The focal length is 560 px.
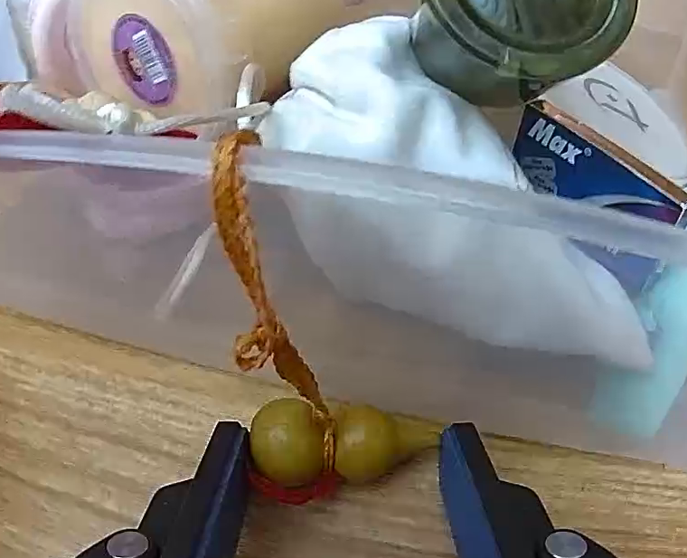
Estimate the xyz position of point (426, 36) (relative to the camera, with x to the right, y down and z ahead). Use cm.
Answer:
(1.7, -4.9, 10.4)

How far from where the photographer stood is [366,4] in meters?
0.204

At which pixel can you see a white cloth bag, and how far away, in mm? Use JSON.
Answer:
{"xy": [396, 109], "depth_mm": 105}

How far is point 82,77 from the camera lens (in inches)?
6.13

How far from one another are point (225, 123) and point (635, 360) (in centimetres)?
9.2

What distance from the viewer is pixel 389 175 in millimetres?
75

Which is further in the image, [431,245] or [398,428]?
[398,428]

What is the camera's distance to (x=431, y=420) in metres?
0.129

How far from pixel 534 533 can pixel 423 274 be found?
4.6cm

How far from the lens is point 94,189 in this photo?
9.1 cm

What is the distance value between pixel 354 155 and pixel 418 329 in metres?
0.035

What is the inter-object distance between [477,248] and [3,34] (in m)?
0.189

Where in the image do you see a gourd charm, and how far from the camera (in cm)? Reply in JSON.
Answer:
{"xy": [328, 446], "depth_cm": 11.5}

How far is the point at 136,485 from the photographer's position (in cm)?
12.3

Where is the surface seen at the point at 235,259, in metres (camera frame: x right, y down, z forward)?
(-0.016, -0.003, 0.082)

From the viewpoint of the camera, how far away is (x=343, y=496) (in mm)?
120

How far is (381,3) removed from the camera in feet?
0.665

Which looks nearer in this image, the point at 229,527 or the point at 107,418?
the point at 229,527

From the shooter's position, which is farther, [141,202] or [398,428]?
[398,428]
